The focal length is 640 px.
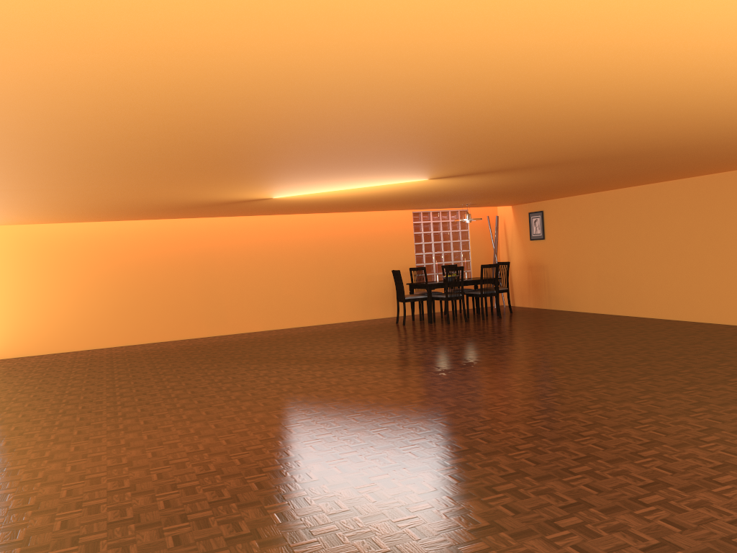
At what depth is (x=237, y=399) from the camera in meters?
4.98

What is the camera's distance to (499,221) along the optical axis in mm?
11226

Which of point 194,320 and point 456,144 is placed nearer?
point 456,144

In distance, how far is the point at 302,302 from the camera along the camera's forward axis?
9.90 m

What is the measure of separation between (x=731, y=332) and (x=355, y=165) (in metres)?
4.58

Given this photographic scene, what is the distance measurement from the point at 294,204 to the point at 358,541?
18.8ft

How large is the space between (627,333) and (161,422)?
5049mm

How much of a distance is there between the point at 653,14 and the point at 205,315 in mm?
8240

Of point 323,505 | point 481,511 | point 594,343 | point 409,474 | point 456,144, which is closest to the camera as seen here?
point 481,511

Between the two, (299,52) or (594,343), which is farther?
(594,343)

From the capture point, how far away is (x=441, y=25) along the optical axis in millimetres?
1855

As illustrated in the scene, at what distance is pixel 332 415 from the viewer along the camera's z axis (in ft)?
14.0

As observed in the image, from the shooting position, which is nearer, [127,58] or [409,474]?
[127,58]

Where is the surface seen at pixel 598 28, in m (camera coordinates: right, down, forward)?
(0.71, -0.77, 1.97)

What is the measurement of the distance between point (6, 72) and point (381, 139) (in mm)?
2040

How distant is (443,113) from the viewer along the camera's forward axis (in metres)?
3.06

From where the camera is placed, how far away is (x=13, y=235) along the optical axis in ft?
27.5

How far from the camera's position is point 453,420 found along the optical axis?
3.97 metres

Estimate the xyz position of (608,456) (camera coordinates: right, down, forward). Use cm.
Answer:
(118, 88, 313)

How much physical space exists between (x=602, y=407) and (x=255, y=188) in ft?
11.2

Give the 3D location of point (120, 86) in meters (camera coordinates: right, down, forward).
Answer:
(-0.88, -0.67, 2.26)

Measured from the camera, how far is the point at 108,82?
7.23ft

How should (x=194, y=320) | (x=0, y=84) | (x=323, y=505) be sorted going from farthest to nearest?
(x=194, y=320), (x=323, y=505), (x=0, y=84)
